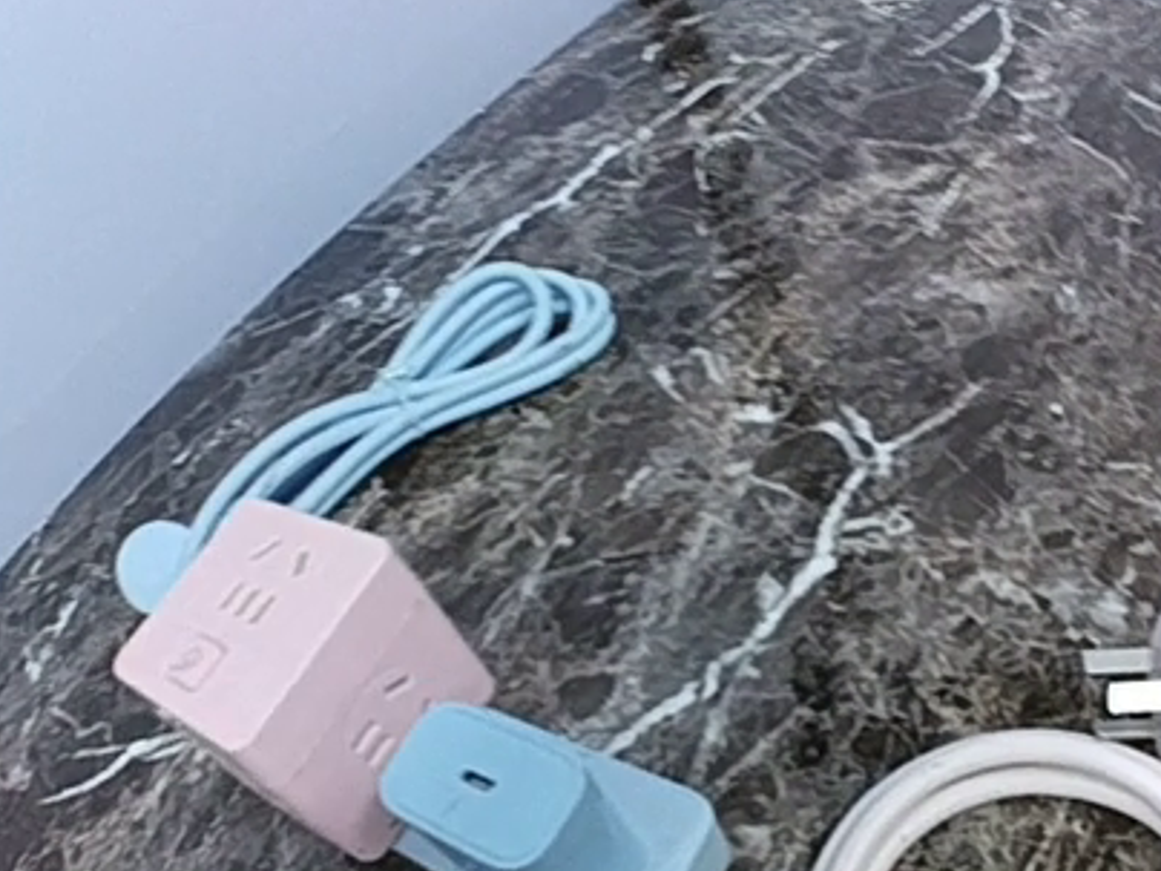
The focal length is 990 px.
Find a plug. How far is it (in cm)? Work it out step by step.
Pixel: (297, 651)
Edge pixels: (234, 774), (401, 562)
Span in pixels = sqrt((401 - 234)^2 + (774 - 562)^2) = 270 px
Actual span ≈ 6.0 cm
Distance = focal length * actual span / span in pixels = 990 * 6.0 / 270 = 22.0 cm
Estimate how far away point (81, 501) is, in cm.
45.9
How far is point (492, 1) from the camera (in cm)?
63.9
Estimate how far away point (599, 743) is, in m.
0.265
